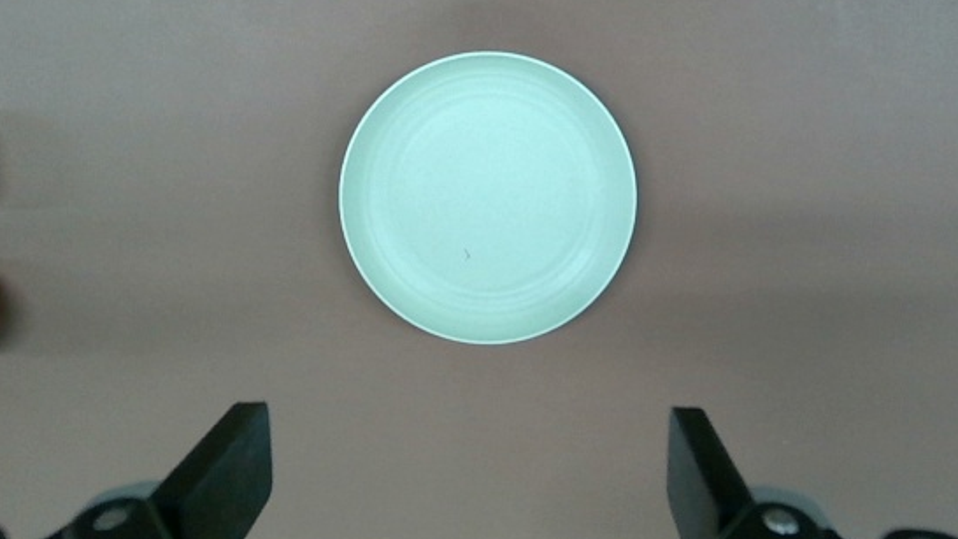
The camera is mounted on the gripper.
Would the tool's pointing direction hit within 3 cm of the green plate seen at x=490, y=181? Reply YES or NO. Answer: YES
How far does the hand need to go straight ahead to be even with the green plate? Answer: Something like 37.1 cm.
